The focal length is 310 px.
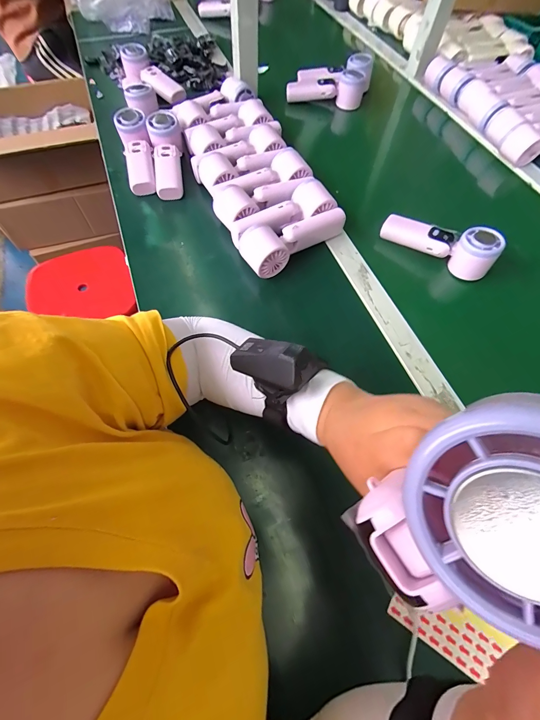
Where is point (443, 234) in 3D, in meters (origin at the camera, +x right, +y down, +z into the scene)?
(0.260, -0.189, 0.468)

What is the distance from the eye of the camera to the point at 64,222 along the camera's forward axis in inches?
46.17

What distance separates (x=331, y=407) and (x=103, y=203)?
1.29 metres

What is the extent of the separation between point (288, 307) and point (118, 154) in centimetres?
42.1

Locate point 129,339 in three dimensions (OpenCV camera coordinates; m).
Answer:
(-0.113, -0.017, 0.253)

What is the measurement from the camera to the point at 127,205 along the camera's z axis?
530 mm

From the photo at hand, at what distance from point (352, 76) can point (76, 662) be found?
0.93 m

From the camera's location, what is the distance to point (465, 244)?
1.452ft

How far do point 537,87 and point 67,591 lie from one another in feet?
3.65

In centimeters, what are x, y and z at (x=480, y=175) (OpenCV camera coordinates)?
(44.1, -38.7, 65.4)

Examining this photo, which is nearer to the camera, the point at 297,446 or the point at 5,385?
the point at 5,385

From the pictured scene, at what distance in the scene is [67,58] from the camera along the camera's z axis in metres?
1.11

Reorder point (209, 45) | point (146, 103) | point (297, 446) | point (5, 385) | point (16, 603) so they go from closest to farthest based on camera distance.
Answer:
point (16, 603) < point (5, 385) < point (297, 446) < point (146, 103) < point (209, 45)

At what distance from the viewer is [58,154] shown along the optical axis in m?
0.90

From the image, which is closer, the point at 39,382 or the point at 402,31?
the point at 39,382

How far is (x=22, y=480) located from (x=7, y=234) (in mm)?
1418

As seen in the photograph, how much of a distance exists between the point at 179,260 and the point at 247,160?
207 mm

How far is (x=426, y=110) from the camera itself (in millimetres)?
765

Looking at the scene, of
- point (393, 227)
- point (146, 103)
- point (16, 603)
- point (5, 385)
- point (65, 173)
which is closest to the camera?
point (16, 603)

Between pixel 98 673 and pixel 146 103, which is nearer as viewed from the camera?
pixel 98 673

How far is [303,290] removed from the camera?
484 mm

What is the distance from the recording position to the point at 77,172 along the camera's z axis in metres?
1.01

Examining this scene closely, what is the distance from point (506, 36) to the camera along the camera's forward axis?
76.9cm
